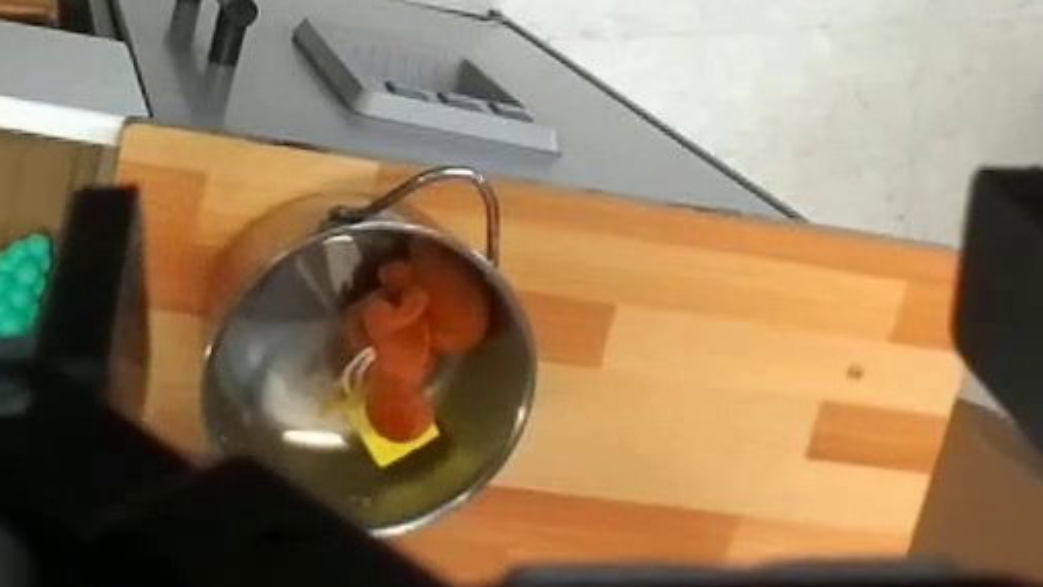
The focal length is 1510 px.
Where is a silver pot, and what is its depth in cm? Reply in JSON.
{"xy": [263, 376], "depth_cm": 63.2}
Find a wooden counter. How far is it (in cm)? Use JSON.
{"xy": [715, 366], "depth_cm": 66.7}
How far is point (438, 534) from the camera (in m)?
0.670
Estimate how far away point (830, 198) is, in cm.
130.0
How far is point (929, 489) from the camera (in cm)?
72.0
